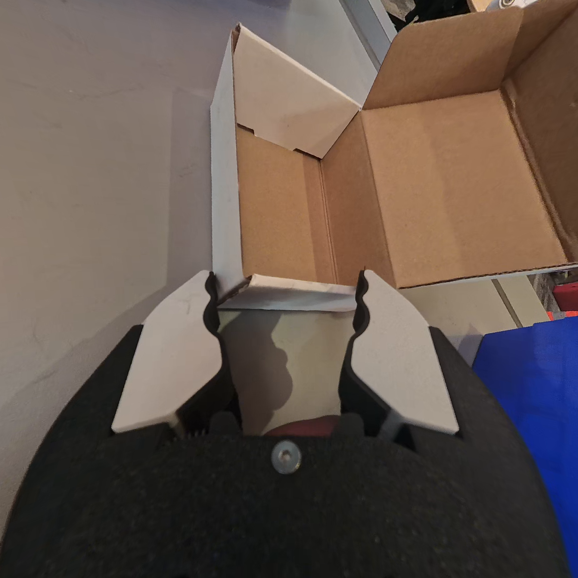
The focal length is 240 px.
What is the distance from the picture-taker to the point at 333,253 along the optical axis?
205mm

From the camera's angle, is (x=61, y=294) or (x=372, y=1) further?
(x=372, y=1)

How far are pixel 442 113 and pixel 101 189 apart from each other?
0.233 meters

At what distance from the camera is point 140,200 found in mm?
138

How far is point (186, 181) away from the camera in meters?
0.156

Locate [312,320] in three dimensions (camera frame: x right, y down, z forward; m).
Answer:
(0.017, 0.024, 0.181)

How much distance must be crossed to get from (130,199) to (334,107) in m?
0.160

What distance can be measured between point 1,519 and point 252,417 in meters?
0.097

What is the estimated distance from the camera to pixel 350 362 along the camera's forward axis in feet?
0.243

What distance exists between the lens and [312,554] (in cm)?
3.8

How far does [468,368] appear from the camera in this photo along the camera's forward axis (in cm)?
7.2

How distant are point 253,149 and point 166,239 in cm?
10.6

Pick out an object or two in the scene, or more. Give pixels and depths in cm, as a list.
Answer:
- grey table [93,187]: 12.7 cm
- open white mailer box [223,174]: 14.0 cm

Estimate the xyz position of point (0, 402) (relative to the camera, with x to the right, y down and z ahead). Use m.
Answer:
(-0.110, 0.043, 0.092)

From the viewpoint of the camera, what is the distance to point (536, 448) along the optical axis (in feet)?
0.572

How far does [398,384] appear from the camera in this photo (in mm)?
68

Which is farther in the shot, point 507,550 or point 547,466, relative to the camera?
point 547,466

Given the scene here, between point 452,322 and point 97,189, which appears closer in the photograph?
point 97,189
